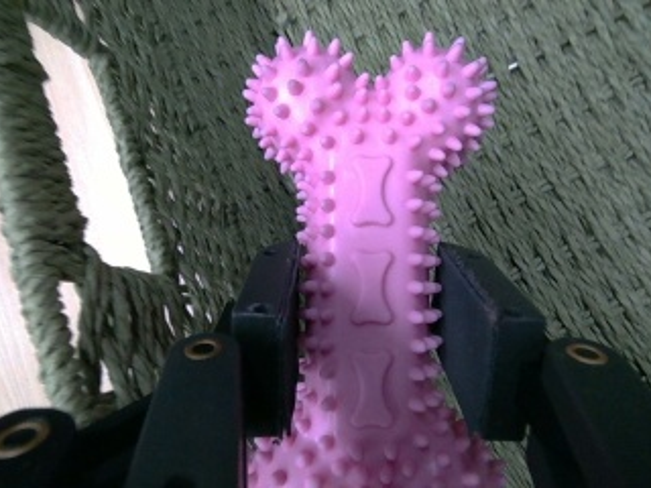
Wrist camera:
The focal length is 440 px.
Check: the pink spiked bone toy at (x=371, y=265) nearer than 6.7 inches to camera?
yes

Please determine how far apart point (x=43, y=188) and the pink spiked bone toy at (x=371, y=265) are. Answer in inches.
around 2.9 inches

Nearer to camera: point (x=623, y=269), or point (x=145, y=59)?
point (x=623, y=269)

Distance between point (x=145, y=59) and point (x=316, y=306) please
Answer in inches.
around 6.3 inches

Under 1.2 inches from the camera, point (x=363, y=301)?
no

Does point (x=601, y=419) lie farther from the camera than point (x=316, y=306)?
no

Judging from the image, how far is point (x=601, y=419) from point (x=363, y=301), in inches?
around 1.5 inches

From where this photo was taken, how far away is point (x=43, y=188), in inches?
around 3.7 inches

